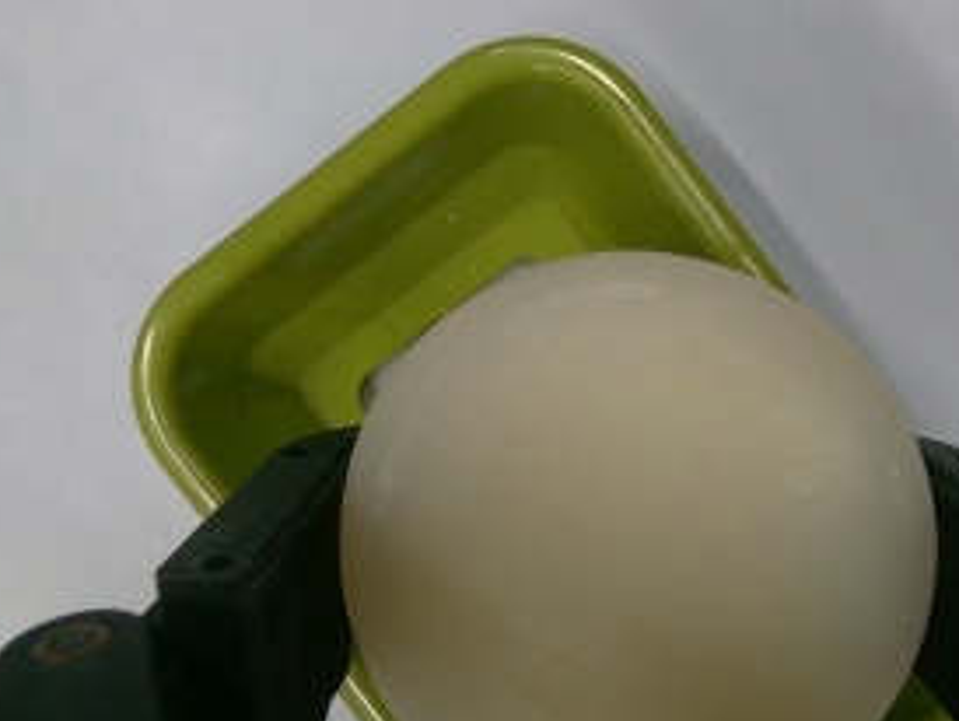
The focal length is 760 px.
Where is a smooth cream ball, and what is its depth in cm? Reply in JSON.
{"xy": [642, 544], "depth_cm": 7.3}
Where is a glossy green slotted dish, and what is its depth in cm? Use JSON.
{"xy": [523, 166], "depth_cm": 13.0}
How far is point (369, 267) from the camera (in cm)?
13.1
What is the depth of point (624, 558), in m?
0.073
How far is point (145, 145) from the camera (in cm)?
14.8
